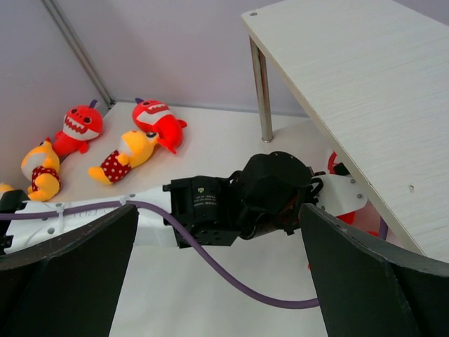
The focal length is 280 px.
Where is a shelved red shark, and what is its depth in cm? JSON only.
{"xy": [83, 121], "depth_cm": 84.9}
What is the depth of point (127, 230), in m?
0.133
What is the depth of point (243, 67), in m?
0.771
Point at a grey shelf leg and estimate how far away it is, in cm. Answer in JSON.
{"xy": [259, 62], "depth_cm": 50.8}
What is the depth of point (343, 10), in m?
0.398
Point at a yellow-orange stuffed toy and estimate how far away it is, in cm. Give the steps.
Location: (136, 147)
Edge pixels: (100, 182), (149, 132)
Span in the image = sqrt((149 - 100)^2 + (182 - 132)^2) = 70 px
Actual span ≈ 18.4 cm
Distance = focal length * actual span / span in the image = 280 * 18.4 / 70 = 73.6 cm
